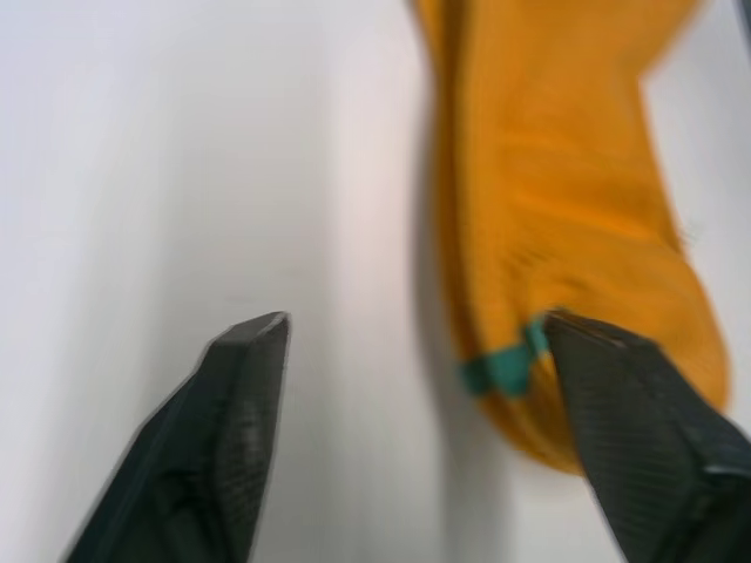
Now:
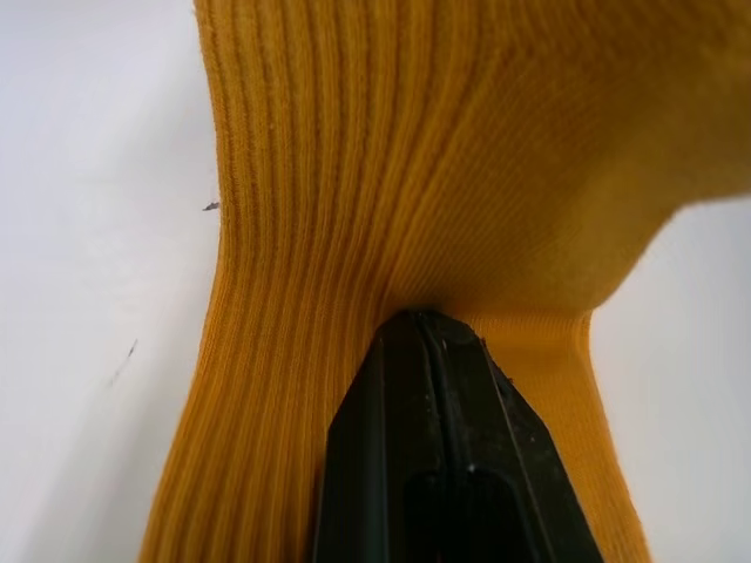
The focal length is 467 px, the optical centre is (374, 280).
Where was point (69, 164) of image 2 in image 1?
out of view
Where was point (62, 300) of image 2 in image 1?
[253, 56]
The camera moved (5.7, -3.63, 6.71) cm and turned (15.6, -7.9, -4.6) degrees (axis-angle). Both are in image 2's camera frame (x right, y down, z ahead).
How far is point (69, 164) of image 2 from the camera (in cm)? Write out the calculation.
Match in image 1: out of view, so can't triangulate
Estimated depth ≈ 12.8 cm
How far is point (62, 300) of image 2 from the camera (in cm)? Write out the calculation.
Match in image 1: (253, 56)
Lens distortion: small
Without the rotation = (253, 56) rotated by (-15.6, 7.9, 4.6) degrees = (339, 195)
Shift in x = 339 - 62 = 277 px
Pixels from centre = 339 - 374 = -35 px
Depth = (focal length · move right - pixels from centre · move ahead) / shift = (467 · 5.7 - (-35) · 6.71) / 277 = (2661.9 - (-234.85)) / 277 = 2896.75 / 277 = 10.5 cm
